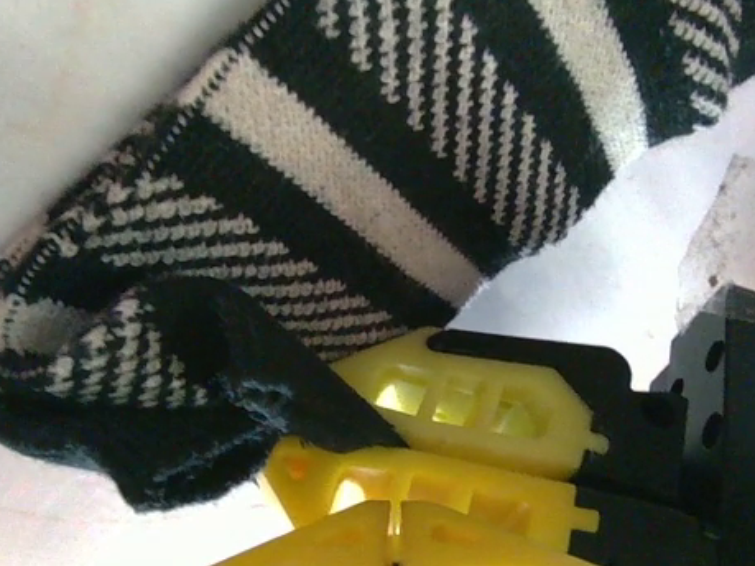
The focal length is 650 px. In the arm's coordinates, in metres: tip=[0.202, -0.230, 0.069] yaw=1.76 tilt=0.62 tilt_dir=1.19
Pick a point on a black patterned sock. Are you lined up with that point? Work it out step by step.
Black patterned sock: pixel (440, 91)
Spot straight below the gripper: (334, 437)
Offset right in the image ≈ 0.034 m
Offset up in the image ≈ 0.042 m
Image right, in the arm's axes = (cos(yaw), sin(yaw)) = (cos(1.76), sin(1.76)) = (-0.188, 0.982)
Image up, in the arm's axes = (-sin(yaw), cos(yaw)) = (-0.982, -0.188)
Move = offset right × image right + offset up × image up = 0.034 × (-0.188, 0.982) + 0.042 × (-0.982, -0.188) = (-0.048, 0.025) m
Goal = tip + move = (0.202, -0.230) + (-0.048, 0.025) = (0.154, -0.205) m
Length of the move = √((-0.048)² + 0.025²) = 0.054 m
Lined up (within 0.02 m)? 0.054 ≥ 0.02, so no
